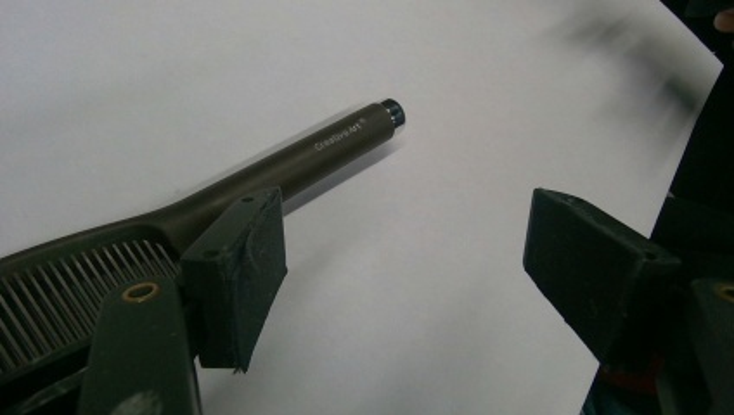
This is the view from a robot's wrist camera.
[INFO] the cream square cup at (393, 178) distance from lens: Cream square cup not visible.
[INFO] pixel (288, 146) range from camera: 16 centimeters.
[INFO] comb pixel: (286, 170)
